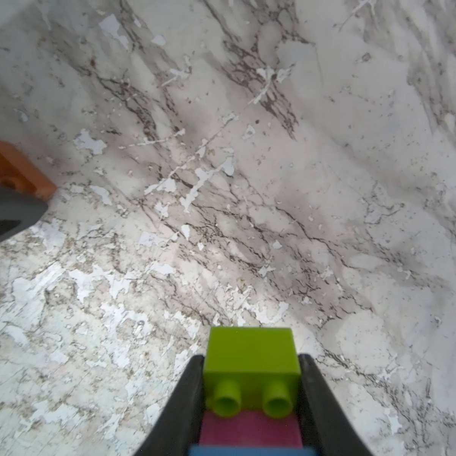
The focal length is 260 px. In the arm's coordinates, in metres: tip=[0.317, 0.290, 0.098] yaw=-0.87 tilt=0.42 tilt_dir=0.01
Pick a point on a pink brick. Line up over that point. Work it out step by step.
Pink brick: pixel (249, 429)
Spot straight below the gripper: (246, 372)
Error right in the image ≈ -0.003 m
Error up in the image ≈ -0.005 m
Image right, in the arm's axes = (cos(yaw), sin(yaw)) = (cos(-0.87), sin(-0.87)) = (0.645, -0.764)
Image up, in the arm's axes = (-sin(yaw), cos(yaw)) = (0.764, 0.645)
Move = error right · image right + error up · image up = -0.003 · (0.645, -0.764) + (-0.005) · (0.764, 0.645) = (-0.006, -0.001) m
Goal = tip + move = (0.317, 0.290) + (-0.006, -0.001) = (0.311, 0.289) m
Distance to move = √((-0.006)² + (-0.001)²) = 0.006 m
Lined up to begin with (within 0.02 m)? 0.006 < 0.02, so yes
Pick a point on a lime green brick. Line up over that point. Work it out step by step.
Lime green brick: pixel (251, 371)
Spot straight below the gripper: (246, 372)
Error right in the image ≈ -0.002 m
Error up in the image ≈ 0.011 m
Image right, in the arm's axes = (cos(yaw), sin(yaw)) = (cos(-0.87), sin(-0.87)) = (0.645, -0.764)
Image up, in the arm's axes = (-sin(yaw), cos(yaw)) = (0.764, 0.645)
Move = error right · image right + error up · image up = -0.002 · (0.645, -0.764) + 0.011 · (0.764, 0.645) = (0.007, 0.009) m
Goal = tip + move = (0.317, 0.290) + (0.007, 0.009) = (0.324, 0.299) m
Distance to move = √(0.007² + 0.009²) = 0.011 m
Lined up to begin with (within 0.02 m)? 0.011 < 0.02, so yes
